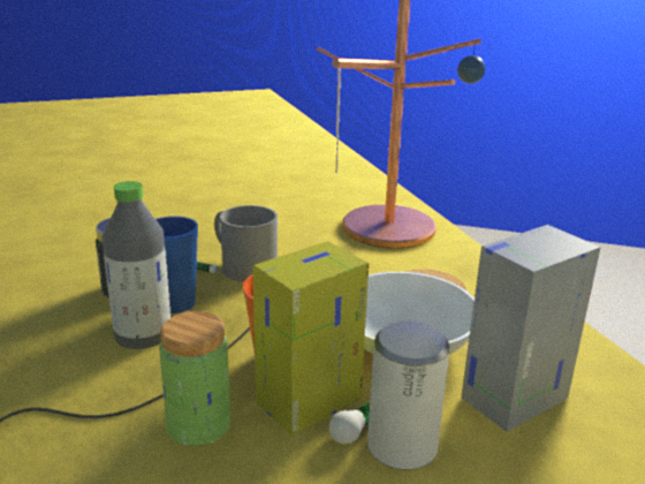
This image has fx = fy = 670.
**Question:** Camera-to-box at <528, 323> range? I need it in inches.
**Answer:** 23.8 inches

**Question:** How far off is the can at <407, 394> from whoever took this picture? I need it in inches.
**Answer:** 22.4 inches

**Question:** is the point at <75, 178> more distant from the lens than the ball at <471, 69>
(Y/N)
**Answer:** Y

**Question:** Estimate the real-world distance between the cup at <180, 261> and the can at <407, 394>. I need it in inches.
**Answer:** 14.1 inches

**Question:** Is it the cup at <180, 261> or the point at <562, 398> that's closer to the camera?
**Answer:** the point at <562, 398>

